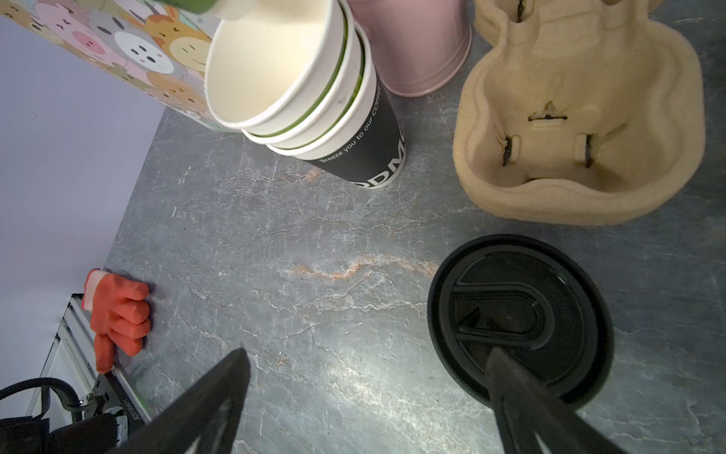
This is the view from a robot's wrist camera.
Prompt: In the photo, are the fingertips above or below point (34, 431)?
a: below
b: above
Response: b: above

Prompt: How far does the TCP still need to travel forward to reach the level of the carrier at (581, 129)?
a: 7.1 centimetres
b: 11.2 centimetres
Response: b: 11.2 centimetres

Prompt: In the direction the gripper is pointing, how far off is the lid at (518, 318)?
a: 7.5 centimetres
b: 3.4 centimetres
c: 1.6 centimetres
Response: b: 3.4 centimetres

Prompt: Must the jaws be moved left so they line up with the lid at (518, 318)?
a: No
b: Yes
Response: a: No

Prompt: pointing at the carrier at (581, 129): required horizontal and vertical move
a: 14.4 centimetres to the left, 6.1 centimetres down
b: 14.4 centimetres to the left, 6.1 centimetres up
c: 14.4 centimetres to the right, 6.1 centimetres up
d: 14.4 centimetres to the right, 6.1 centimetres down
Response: c: 14.4 centimetres to the right, 6.1 centimetres up

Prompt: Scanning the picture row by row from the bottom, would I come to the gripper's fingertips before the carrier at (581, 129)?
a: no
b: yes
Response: b: yes

